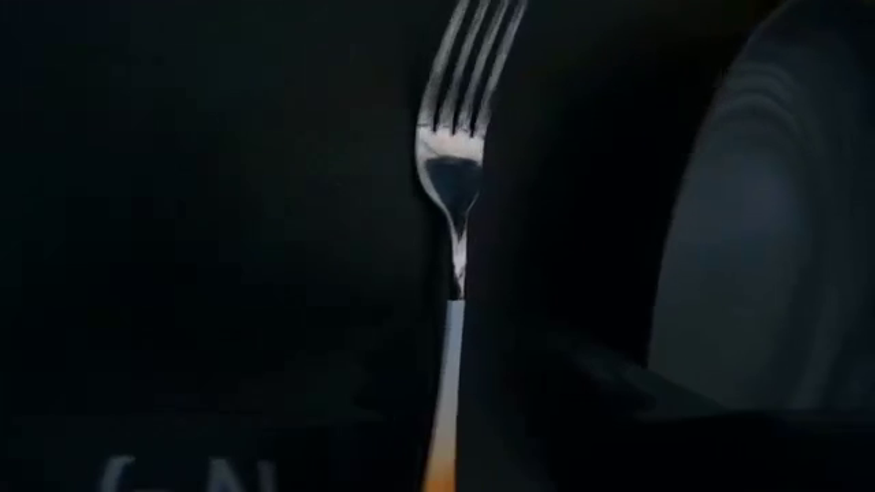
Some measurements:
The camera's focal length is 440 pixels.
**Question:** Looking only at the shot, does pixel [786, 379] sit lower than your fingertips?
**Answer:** yes

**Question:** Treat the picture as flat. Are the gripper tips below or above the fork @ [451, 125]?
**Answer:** below

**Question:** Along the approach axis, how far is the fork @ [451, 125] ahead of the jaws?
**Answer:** around 1.0in

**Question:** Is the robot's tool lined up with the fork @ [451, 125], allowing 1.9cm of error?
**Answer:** no

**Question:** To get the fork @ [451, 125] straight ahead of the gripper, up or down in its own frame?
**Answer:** up

